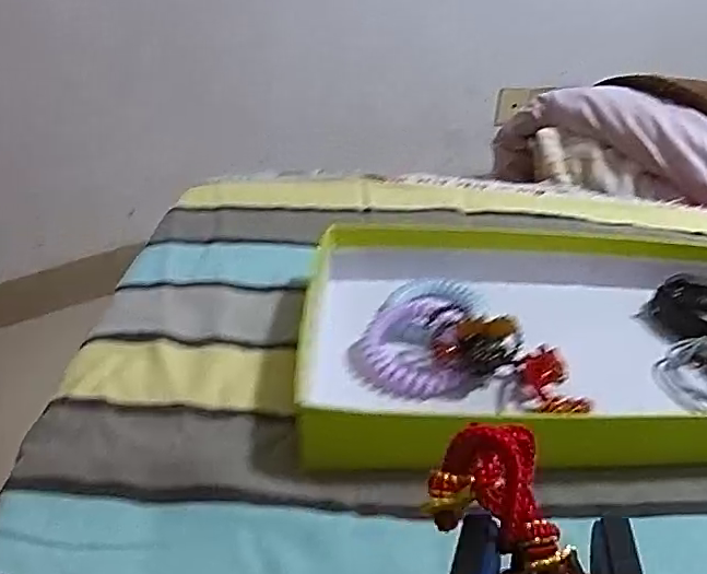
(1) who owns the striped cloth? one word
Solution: Unknown
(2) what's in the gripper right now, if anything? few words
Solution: A red braided cord with gold bits
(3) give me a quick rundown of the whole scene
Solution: A striped cloth in yellow, grey and light blue covers a bed or table against a plain pale wall. On it is an open lime-green box with a white inside, holding coiled rings, some beaded or red trinkets, and dark and grey cord-like items. Pink folded fabric sits at the back right, and the gripper's dark jaws are at the bottom with a red braided piece.
(4) Say which is more distant from the camera: the spot at x=526, y=539 or pixel x=697, y=36.
Solution: Pixel x=697, y=36
(5) which one closer to camera, the striped bedspread at x=225, y=539 or pixel x=34, y=149?
Solution: The striped bedspread at x=225, y=539
